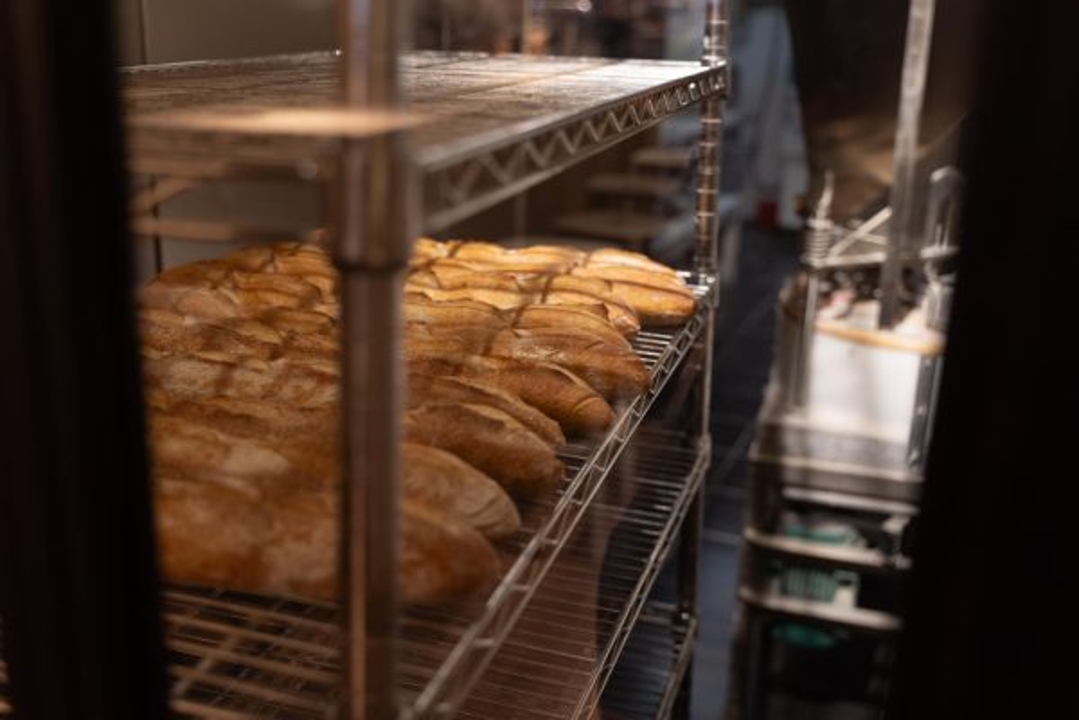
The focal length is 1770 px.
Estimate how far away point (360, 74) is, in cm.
164.7
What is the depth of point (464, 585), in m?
2.01
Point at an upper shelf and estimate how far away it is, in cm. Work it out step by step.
Location: (443, 112)
Endpoints: (130, 112), (718, 90)
Size in pixels = sqrt((718 - 130)^2 + (112 - 90)^2) = 588 px
True size ≈ 70.0 cm
Depth = focal length * true size / size in pixels = 1770 * 70.0 / 588 = 210.7 cm
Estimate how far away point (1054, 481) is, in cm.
162.0
